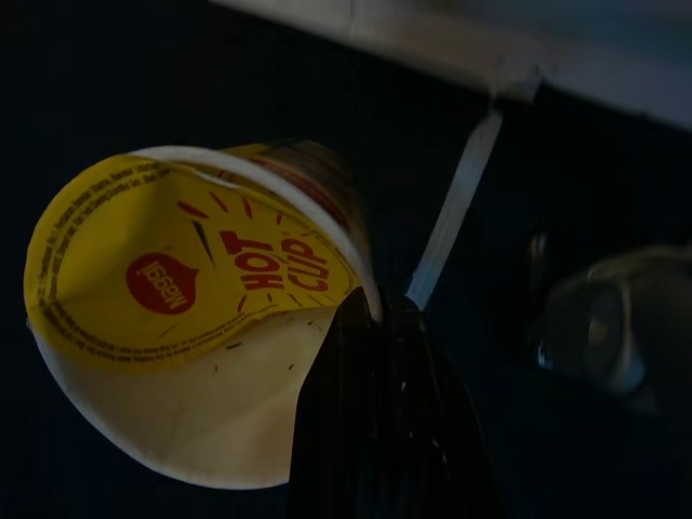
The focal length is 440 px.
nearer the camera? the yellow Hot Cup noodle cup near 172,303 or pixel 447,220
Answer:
The yellow Hot Cup noodle cup near 172,303 is nearer.
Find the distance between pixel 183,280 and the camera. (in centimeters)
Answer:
Close to 12.1 cm.
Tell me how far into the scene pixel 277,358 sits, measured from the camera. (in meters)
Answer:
Its depth is about 0.138 m.
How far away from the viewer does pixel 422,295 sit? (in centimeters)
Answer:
66.5 cm.
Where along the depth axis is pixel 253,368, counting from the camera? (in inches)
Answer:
Estimated at 5.3 in.
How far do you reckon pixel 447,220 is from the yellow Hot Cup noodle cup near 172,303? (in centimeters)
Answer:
roughly 55.2 cm
